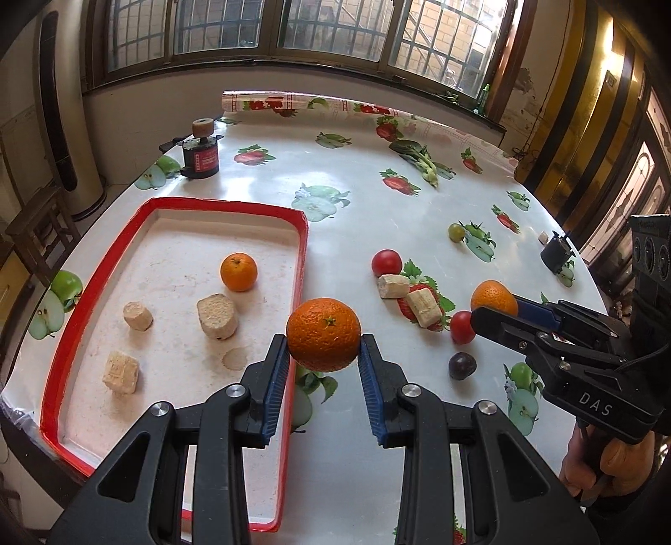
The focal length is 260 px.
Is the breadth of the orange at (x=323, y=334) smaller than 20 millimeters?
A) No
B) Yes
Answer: A
